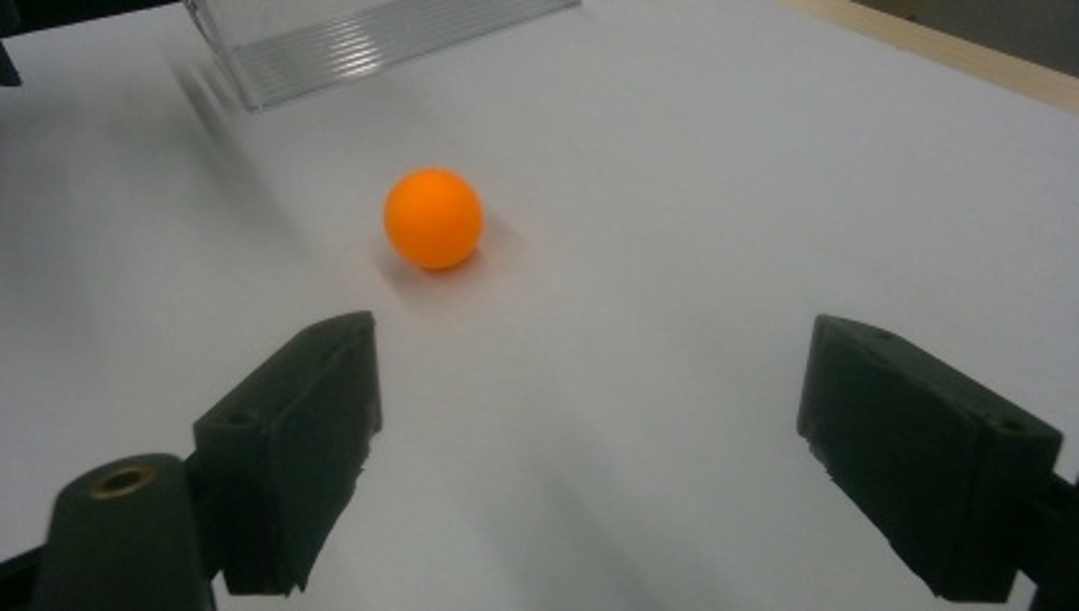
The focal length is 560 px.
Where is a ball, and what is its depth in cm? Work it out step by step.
Location: (433, 220)
Opposite edges: (382, 220), (484, 220)
Span in pixels = 484 − 382 = 102 px
Actual span ≈ 4.0 cm
Distance = focal length × actual span ÷ span in pixels = 560 × 4.0 ÷ 102 = 22.0 cm
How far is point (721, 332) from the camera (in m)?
0.215
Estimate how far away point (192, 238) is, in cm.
25.8
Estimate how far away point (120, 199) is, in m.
0.278
